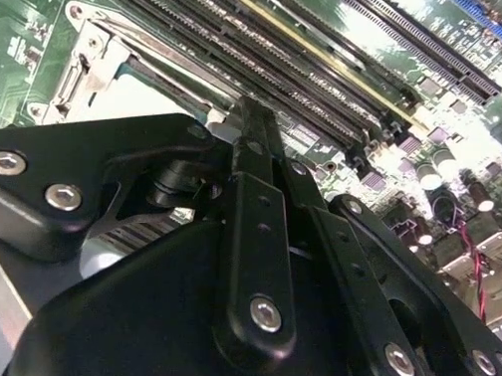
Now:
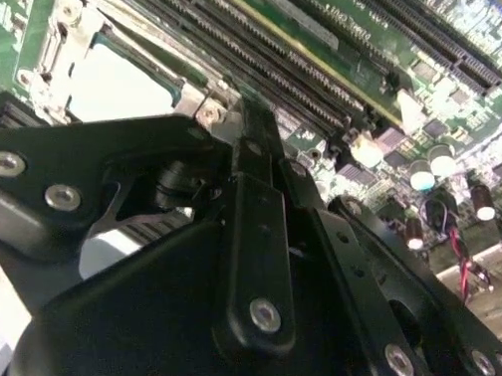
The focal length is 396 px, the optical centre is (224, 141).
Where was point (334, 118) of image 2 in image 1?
[350, 132]
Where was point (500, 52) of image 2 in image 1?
[491, 68]
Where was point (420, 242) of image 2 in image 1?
[430, 237]
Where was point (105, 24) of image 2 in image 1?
[131, 54]
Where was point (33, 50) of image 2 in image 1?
[47, 81]
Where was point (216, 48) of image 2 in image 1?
[243, 73]
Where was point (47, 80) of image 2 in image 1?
[63, 111]
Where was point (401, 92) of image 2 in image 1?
[419, 104]
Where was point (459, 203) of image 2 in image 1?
[459, 199]
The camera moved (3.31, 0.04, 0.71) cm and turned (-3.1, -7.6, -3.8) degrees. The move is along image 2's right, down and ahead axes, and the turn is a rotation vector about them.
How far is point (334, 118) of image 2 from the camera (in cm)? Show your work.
Match in image 1: (350, 132)
Lens distortion: small
Without the rotation = (350, 132) rotated by (3.1, 7.6, 3.8) degrees = (412, 120)
Shift in x = 412 − 334 = 78 px
Pixels from centre = 412 − 224 = 188 px
Depth = (focal length × move right − pixels from centre × move ahead) / shift = (396 × 3.31 − 188 × 0.71) / 78 = (1310.76 − 133.48) / 78 = 1177.28 / 78 = 15.1 cm
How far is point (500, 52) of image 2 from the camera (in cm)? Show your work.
Match in image 1: (491, 68)
Lens distortion: small
Without the rotation = (491, 68) rotated by (3.1, 7.6, 3.8) degrees = (585, 58)
Shift in x = 585 − 500 = 85 px
Pixels from centre = 585 − 224 = 361 px
Depth = (focal length × move right − pixels from centre × move ahead) / shift = (396 × 3.31 − 361 × 0.71) / 85 = (1310.76 − 256.31) / 85 = 1054.45 / 85 = 12.4 cm
